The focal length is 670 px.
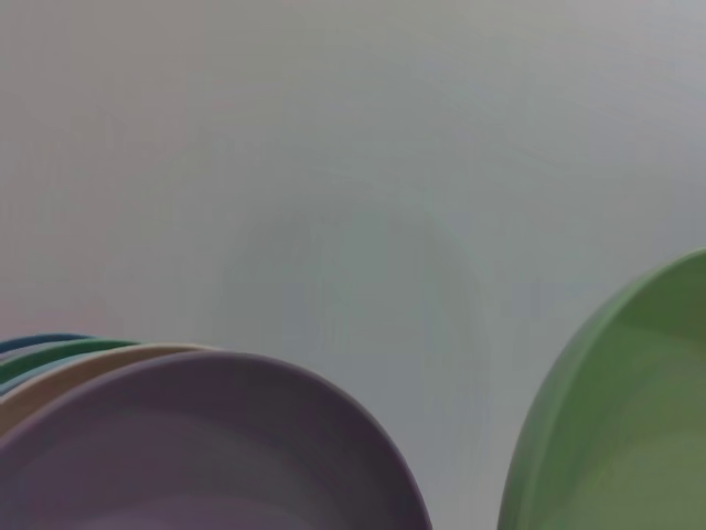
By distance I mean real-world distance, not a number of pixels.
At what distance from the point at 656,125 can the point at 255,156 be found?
37.6 cm

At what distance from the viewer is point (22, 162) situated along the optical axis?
400mm

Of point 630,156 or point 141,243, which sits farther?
point 630,156

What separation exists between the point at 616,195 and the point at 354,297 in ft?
0.86

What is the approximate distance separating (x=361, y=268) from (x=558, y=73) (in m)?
0.25

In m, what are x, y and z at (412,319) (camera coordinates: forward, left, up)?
(0.496, -0.049, -0.038)

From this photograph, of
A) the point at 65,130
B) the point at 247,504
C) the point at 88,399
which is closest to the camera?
the point at 88,399

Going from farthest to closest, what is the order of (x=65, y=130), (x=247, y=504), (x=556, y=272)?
(x=556, y=272) → (x=65, y=130) → (x=247, y=504)

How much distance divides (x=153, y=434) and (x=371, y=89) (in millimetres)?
344

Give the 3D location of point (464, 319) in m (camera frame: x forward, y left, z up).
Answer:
(0.513, -0.091, -0.040)

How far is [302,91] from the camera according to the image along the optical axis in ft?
1.57

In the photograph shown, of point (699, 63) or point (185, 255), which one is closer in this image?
point (185, 255)

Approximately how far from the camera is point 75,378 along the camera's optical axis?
0.710 feet

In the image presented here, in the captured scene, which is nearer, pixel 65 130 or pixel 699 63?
pixel 65 130

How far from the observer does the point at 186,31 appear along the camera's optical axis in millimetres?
449

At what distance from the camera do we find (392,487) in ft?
0.91

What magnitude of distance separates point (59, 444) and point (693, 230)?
1.909 feet

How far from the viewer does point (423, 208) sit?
50.9 centimetres

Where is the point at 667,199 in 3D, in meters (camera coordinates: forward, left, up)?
(0.606, -0.287, 0.061)

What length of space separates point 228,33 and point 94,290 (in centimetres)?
19.5

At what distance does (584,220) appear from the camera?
56.6 centimetres

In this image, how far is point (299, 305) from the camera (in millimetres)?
462

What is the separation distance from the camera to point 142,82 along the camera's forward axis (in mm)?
434
